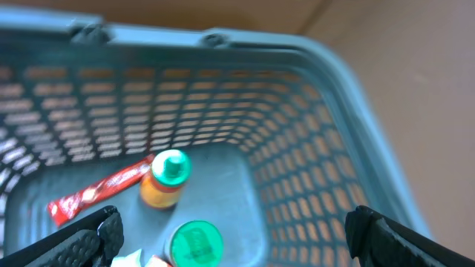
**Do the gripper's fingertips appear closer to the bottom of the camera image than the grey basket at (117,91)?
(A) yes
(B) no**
(A) yes

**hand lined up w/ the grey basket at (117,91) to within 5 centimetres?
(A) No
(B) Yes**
(A) No

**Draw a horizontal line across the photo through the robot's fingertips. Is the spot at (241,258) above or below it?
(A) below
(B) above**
(A) below

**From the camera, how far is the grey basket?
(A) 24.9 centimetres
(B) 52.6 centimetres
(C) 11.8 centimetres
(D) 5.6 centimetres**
(A) 24.9 centimetres

